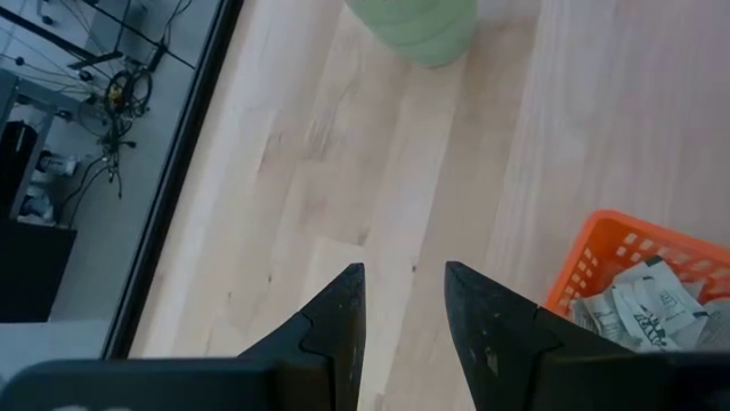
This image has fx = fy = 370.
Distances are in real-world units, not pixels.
Point (x=105, y=64) to point (x=139, y=152), how far?

93.7 cm or so.

Between point (x=185, y=62) and point (x=251, y=63), how far is it?

The distance is about 213.2 cm.

distance camera point (x=251, y=63)

I'd estimate 41.9 cm.

